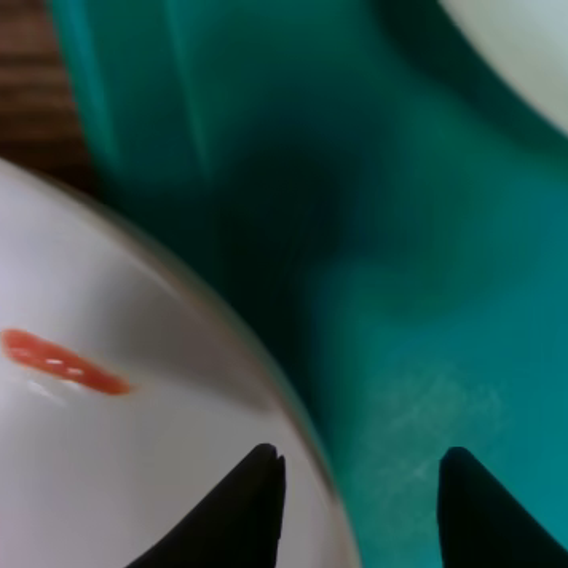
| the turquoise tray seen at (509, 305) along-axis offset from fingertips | 4.2 centimetres |
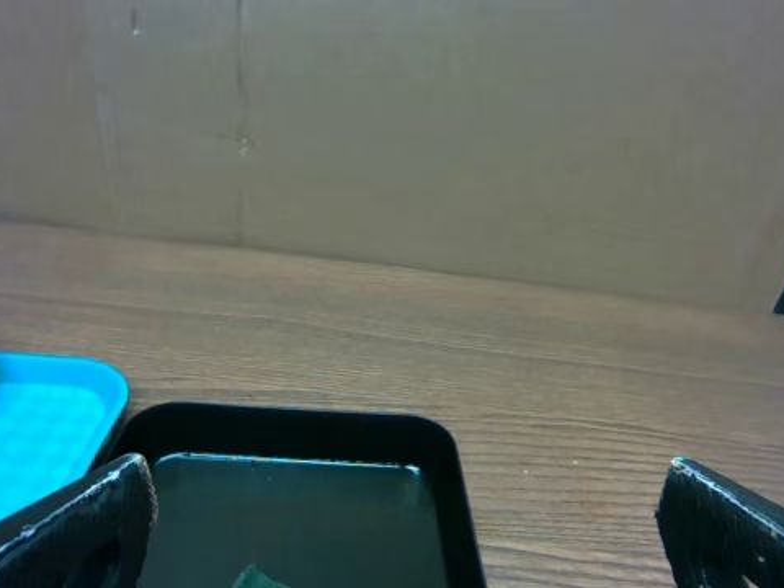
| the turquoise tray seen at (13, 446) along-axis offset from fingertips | 17.4 centimetres |
